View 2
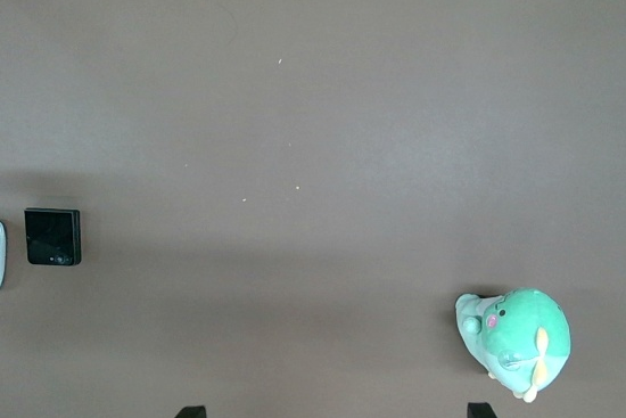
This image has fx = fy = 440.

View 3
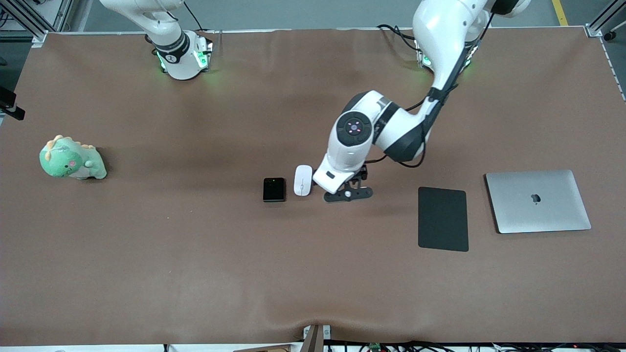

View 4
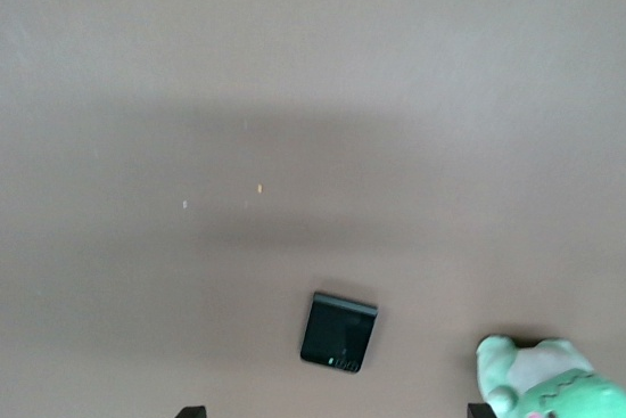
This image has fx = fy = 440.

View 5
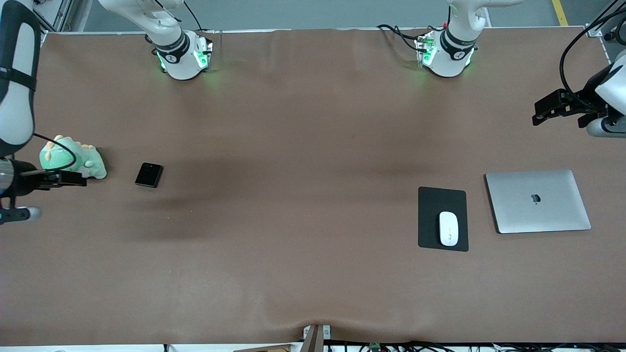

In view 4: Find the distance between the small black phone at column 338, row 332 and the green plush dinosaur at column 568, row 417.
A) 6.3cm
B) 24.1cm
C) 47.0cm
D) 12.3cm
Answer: B
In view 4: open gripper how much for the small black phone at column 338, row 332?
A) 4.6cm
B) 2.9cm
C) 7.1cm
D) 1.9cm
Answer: C
